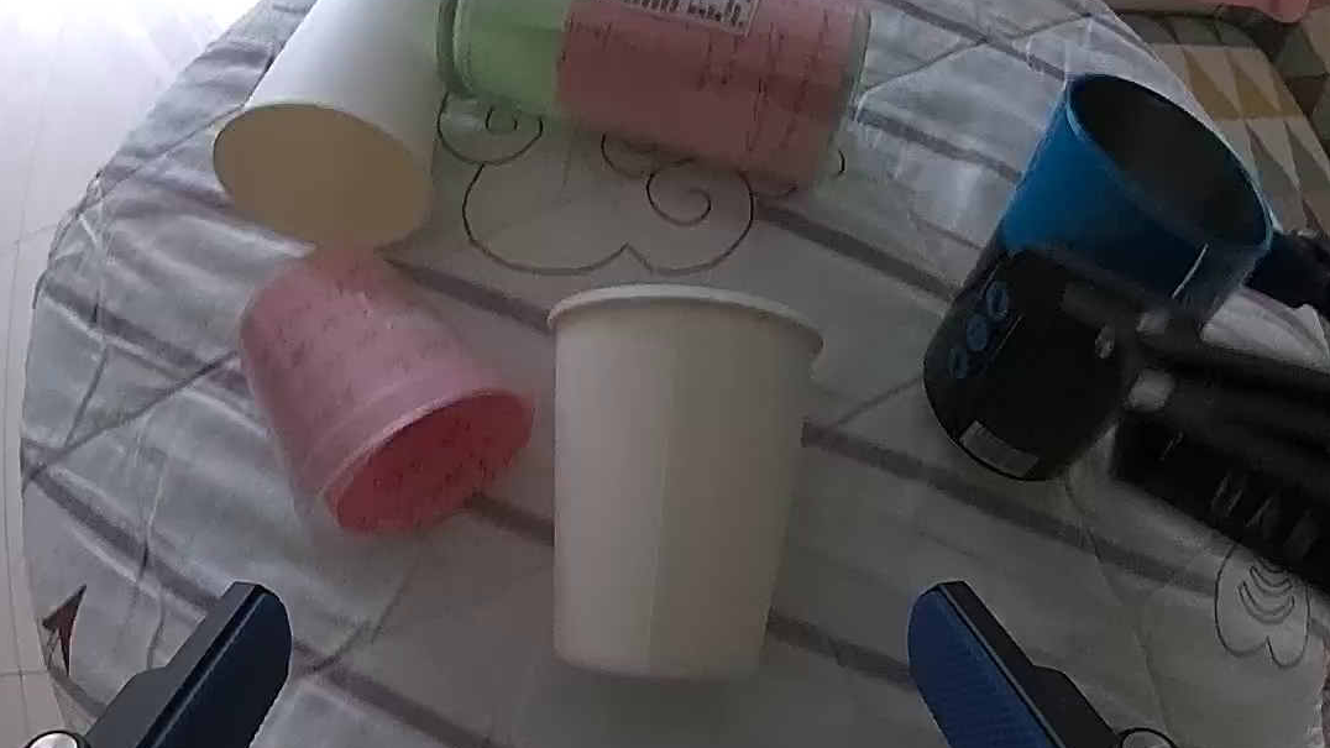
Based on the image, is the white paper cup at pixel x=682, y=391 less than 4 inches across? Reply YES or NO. YES
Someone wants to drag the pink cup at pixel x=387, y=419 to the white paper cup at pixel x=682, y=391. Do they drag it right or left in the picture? right
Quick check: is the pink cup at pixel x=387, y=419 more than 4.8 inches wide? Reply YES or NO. NO
